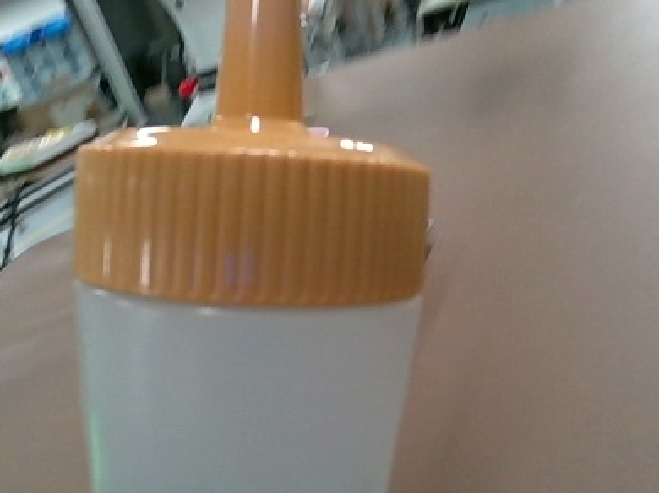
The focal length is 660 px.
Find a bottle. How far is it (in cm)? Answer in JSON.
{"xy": [249, 245], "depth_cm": 7.3}
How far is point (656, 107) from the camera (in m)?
0.66
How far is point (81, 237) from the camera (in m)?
0.08
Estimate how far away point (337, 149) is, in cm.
7.8
